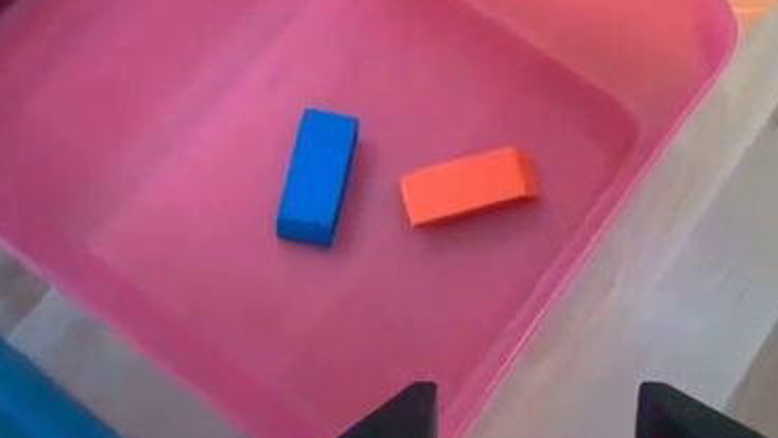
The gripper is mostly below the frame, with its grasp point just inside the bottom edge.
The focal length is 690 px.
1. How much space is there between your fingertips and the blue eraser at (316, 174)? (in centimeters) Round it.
17 centimetres
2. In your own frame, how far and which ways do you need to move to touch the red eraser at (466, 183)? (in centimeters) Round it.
left 2 centimetres, then up 1 centimetre, then forward 15 centimetres
